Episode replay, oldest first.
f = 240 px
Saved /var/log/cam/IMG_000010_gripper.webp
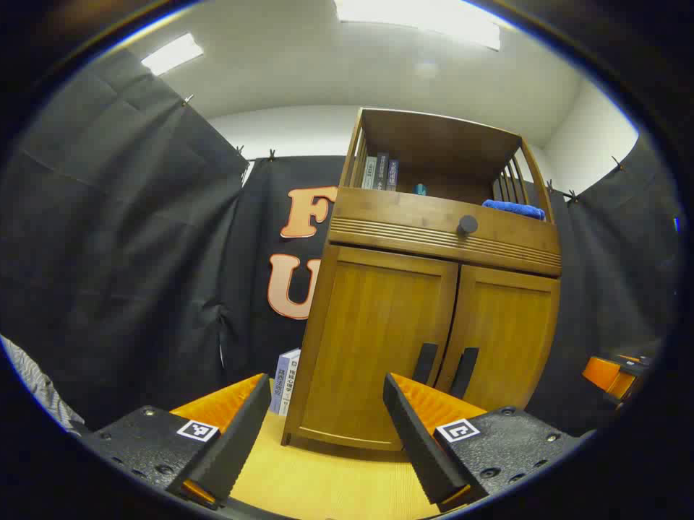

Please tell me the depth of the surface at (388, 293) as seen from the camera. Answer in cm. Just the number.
40.0
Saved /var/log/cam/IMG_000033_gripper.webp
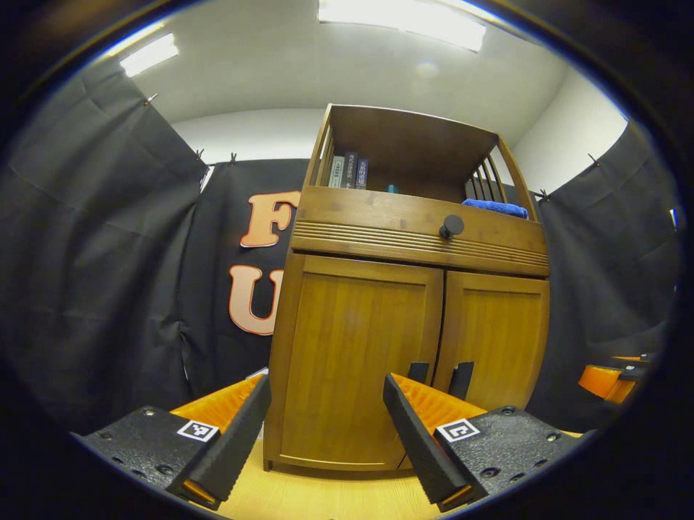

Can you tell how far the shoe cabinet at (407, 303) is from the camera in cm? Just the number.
33.7
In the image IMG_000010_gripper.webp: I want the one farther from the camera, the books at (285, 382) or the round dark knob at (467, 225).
books
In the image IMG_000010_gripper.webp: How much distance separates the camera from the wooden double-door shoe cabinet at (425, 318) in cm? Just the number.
38.3
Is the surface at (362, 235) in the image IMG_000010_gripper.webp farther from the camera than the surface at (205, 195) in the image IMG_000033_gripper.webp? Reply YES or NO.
NO
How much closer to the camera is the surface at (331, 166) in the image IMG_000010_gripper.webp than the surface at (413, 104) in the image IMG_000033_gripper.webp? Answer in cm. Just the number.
39.9
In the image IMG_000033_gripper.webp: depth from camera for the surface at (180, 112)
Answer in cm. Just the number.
146.5
